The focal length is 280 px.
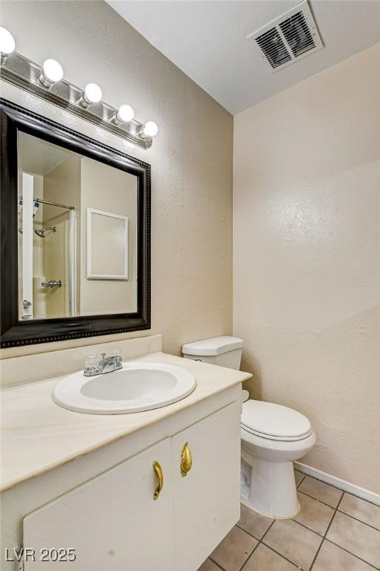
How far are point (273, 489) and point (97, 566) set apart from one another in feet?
3.37

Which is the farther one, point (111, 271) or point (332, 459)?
point (332, 459)

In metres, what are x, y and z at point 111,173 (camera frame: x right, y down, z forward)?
(-0.37, -0.52, 1.28)

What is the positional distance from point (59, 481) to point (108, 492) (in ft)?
0.47

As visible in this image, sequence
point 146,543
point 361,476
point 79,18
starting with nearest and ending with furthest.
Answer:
point 146,543 < point 79,18 < point 361,476

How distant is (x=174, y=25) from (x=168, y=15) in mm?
52

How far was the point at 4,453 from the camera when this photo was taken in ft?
1.91

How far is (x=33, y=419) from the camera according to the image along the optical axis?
2.38ft

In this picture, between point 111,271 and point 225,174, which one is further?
point 225,174

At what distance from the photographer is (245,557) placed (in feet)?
3.81

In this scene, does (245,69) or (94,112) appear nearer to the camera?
(94,112)

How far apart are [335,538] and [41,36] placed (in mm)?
2427

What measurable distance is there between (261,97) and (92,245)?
157 cm

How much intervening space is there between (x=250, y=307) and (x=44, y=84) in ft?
5.34

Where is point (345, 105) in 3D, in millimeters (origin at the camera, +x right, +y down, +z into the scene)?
(884, -1022, 1566)

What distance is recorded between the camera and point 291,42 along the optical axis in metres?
1.47

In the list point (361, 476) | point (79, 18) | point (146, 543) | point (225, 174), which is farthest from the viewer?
point (225, 174)

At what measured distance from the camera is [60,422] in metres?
0.71

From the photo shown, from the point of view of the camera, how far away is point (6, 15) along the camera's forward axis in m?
0.96

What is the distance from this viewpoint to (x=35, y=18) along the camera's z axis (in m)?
1.03

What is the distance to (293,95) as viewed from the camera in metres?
1.77

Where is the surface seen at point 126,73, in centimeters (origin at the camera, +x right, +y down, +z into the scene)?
(-31, -104, 134)

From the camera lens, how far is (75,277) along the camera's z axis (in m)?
1.15
